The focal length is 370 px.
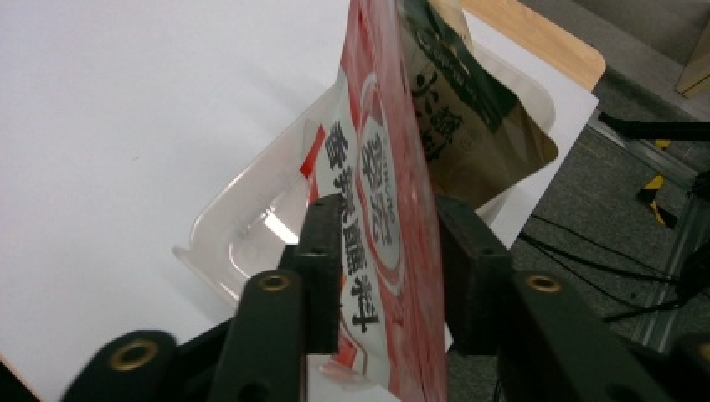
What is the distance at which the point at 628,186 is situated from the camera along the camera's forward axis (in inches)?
43.24

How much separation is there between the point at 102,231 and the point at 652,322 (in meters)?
1.233

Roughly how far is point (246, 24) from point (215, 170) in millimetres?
162

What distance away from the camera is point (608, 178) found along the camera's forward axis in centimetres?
110.1

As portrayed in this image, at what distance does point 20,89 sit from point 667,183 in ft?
4.865

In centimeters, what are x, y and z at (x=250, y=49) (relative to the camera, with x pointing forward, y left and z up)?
(34.7, 9.9, 14.5)

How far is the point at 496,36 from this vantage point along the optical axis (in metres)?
0.392

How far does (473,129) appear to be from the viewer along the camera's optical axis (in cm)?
20.4

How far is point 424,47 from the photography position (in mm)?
195

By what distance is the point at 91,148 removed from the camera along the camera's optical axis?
29.1 cm

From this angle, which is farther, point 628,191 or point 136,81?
point 628,191

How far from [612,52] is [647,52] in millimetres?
141

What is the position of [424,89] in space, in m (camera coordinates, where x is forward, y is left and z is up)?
(0.214, -0.041, 0.065)

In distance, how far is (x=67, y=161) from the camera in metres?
0.284

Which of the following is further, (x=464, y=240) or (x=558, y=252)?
(x=558, y=252)

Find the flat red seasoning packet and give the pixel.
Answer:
[380, 168]

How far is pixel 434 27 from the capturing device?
18.1 centimetres

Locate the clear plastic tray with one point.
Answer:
(253, 226)

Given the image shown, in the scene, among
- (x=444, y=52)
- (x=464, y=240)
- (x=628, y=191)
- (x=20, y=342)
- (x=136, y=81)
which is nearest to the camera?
(x=464, y=240)
